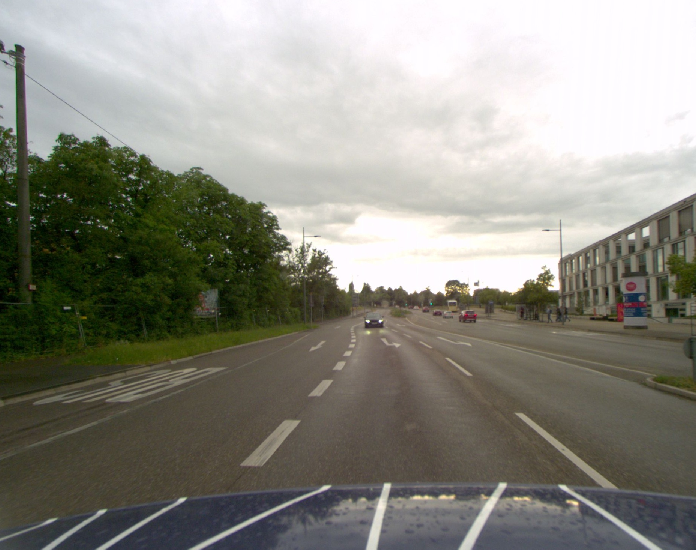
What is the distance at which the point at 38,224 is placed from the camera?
18973 mm

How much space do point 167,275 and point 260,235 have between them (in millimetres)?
12065

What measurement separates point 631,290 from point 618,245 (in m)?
50.0

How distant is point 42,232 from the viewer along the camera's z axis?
62.5 feet

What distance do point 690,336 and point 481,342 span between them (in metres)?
11.7

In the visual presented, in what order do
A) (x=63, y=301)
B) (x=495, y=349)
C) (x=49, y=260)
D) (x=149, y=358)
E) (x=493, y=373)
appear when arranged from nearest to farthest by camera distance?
(x=493, y=373)
(x=149, y=358)
(x=495, y=349)
(x=63, y=301)
(x=49, y=260)

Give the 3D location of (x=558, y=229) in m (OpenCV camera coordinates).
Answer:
(20.56, -4.42, 31.52)

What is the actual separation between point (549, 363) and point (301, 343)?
13.1m

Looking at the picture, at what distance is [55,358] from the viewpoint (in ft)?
45.6

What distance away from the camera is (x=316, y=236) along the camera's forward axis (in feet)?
120

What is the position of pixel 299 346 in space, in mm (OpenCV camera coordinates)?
(-2416, 3754, 17834)

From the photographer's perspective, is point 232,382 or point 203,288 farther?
point 203,288

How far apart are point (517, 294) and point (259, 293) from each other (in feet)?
173

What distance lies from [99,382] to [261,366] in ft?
13.6

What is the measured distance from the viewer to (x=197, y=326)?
22.8m

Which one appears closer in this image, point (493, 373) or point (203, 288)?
point (493, 373)

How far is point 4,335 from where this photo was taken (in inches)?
514

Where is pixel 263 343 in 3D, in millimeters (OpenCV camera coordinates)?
(-4766, 4020, 20198)

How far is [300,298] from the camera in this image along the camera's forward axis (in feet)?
160

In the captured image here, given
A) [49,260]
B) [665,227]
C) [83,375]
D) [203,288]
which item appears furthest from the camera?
[665,227]

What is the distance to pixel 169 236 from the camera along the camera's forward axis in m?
21.0

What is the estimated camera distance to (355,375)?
28.7 ft

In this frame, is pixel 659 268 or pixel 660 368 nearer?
pixel 660 368
